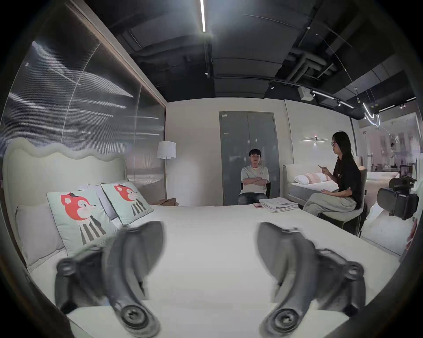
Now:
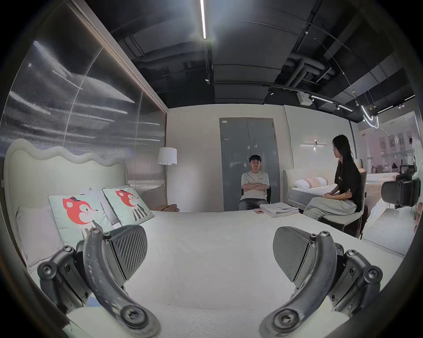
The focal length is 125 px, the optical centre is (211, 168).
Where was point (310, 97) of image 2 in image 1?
[312, 92]
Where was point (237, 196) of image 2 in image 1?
[236, 190]
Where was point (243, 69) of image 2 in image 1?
[244, 62]
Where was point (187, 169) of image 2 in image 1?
[186, 163]
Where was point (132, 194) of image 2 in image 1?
[131, 188]
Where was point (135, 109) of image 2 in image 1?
[134, 103]
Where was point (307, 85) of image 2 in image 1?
[308, 80]
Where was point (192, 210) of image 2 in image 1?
[192, 204]
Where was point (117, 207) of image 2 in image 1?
[116, 202]
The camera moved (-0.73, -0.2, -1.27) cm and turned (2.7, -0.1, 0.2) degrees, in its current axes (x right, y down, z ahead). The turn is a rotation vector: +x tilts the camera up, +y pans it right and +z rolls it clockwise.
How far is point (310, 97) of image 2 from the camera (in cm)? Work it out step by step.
Same point in image 1: (312, 92)
Lens distortion: too large to triangulate
Depth ≈ 201.5 cm
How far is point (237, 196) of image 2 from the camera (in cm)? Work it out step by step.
Same point in image 1: (236, 190)
Lens distortion: small
With the camera's turn undone = (236, 190) rotated by (-2.7, 0.1, -0.2) degrees = (237, 196)
Parallax in x = 237 - 237 = 0 px, too small to triangulate
Depth ≈ 286.6 cm
